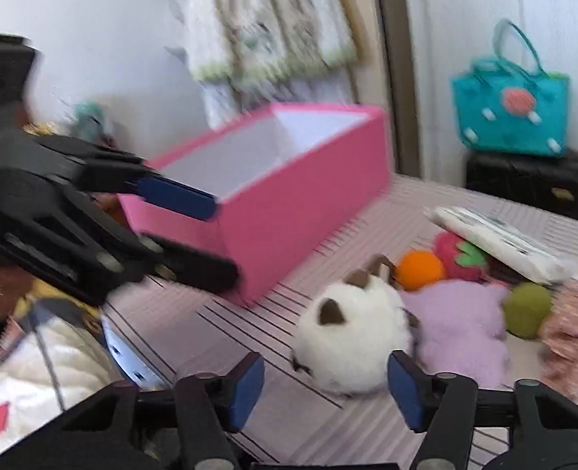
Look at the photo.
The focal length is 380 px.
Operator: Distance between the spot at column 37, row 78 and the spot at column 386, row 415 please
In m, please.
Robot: 1.546 m
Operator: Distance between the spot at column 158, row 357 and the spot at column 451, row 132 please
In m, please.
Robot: 1.057 m
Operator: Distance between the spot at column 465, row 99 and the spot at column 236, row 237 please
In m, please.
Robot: 0.758 m
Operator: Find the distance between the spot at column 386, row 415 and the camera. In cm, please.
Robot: 22.6 cm
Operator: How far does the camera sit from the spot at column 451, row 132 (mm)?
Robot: 1056 mm
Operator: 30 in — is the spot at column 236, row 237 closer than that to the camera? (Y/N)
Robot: Y
